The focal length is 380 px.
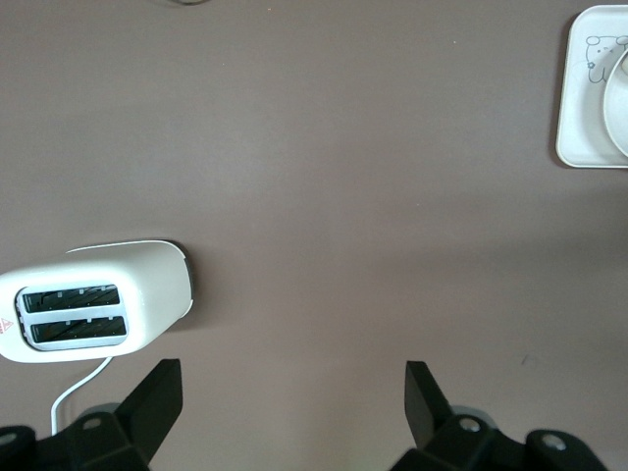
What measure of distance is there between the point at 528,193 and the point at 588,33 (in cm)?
23.5

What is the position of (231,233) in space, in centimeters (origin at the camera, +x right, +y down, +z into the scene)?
(-13.8, -1.1, 61.3)

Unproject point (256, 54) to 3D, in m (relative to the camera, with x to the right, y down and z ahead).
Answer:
(-0.091, -0.278, 0.568)

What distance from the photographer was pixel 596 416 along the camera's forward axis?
24.75 inches

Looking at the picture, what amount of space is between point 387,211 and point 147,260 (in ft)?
1.179

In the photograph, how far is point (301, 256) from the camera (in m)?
0.612

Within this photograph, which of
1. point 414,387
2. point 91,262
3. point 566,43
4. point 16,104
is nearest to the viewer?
point 414,387

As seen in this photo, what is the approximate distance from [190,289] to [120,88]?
33.4 cm

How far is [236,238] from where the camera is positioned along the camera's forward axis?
2.013ft

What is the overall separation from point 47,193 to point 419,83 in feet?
2.024

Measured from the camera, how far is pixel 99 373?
2.179ft

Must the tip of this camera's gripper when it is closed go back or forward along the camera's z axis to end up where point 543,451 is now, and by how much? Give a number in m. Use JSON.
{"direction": "back", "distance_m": 0.071}

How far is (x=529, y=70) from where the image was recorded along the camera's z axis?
552 millimetres

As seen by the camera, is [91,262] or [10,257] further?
[10,257]

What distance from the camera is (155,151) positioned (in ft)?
1.963

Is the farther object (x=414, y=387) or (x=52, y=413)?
(x=52, y=413)

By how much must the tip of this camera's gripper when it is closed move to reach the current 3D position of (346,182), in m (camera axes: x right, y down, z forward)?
(0.056, -0.152, 0.426)

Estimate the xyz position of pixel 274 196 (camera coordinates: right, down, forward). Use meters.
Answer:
(-0.067, -0.068, 0.600)

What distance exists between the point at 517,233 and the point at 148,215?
587 millimetres

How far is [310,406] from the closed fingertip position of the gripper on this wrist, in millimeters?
537

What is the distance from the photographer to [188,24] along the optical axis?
56.6 cm

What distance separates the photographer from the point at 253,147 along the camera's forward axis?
590 mm

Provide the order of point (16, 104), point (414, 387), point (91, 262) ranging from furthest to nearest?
point (16, 104) → point (91, 262) → point (414, 387)

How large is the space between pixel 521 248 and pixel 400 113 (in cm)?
28.3

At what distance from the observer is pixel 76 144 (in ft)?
1.978

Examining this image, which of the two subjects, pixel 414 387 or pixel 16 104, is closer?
pixel 414 387

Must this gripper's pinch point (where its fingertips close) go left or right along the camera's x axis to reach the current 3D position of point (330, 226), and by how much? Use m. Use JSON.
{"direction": "right", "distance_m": 0.031}
